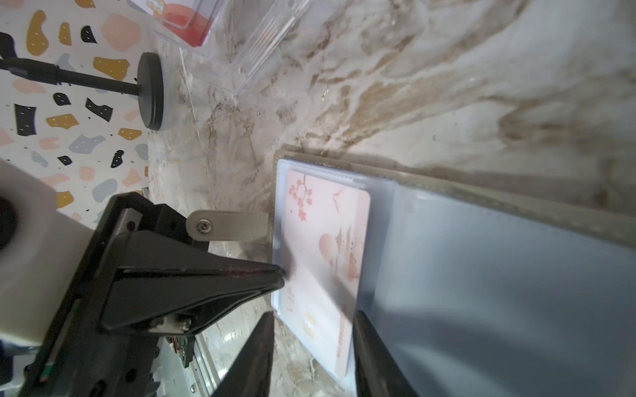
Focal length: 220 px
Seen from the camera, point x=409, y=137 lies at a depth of 85 mm.
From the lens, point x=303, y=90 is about 123 mm away.
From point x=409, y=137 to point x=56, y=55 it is 608 mm.
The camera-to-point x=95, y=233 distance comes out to 123 mm.
